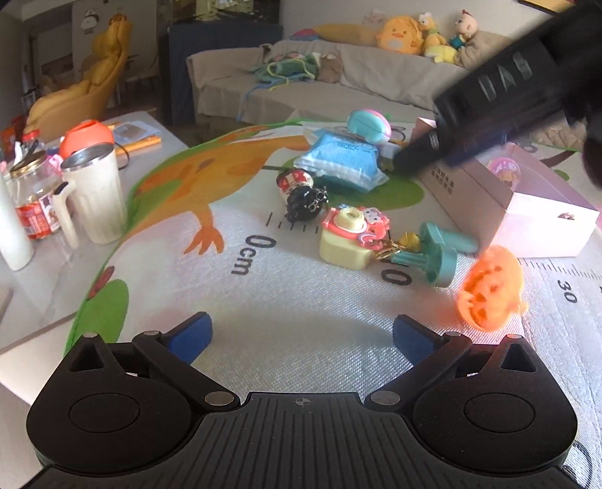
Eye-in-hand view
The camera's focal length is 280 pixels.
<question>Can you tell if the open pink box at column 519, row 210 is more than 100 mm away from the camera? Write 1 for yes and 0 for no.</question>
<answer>1</answer>
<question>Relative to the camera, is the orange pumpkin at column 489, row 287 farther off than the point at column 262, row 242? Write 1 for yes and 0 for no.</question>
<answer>0</answer>
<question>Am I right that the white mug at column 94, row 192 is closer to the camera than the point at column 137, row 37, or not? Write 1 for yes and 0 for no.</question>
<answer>1</answer>
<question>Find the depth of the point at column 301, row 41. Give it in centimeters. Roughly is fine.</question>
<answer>It's roughly 156 cm from the lens.</answer>
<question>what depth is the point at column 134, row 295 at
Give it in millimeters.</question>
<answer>About 166 mm from the camera.</answer>
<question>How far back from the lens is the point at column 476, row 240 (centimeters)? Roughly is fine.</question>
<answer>Around 21 cm.</answer>
